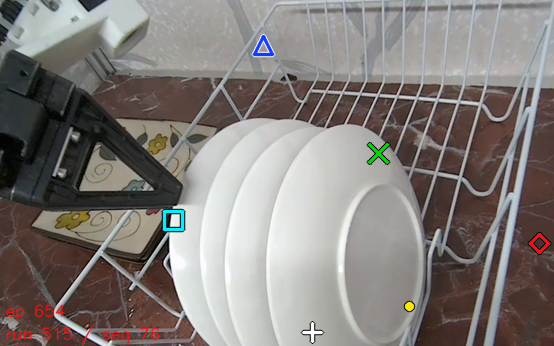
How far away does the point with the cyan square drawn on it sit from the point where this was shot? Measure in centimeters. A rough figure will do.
26 centimeters
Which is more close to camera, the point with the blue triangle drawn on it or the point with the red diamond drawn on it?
The point with the red diamond drawn on it
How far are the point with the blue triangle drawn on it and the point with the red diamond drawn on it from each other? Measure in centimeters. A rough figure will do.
50 centimeters
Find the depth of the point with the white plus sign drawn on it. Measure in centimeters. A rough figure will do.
22 centimeters
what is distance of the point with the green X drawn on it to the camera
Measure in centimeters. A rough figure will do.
29 centimeters
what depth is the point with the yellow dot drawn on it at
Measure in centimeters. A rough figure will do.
29 centimeters
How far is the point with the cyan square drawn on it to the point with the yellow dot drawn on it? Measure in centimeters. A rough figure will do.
19 centimeters
